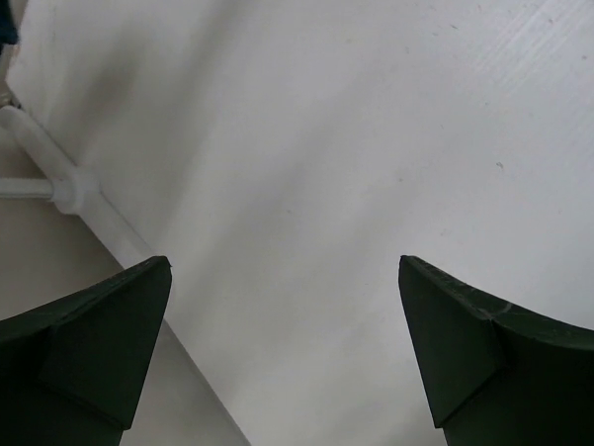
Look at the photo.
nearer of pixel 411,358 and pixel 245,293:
pixel 411,358
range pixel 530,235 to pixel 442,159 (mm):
71
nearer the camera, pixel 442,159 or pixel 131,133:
pixel 442,159
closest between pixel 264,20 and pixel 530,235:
pixel 530,235
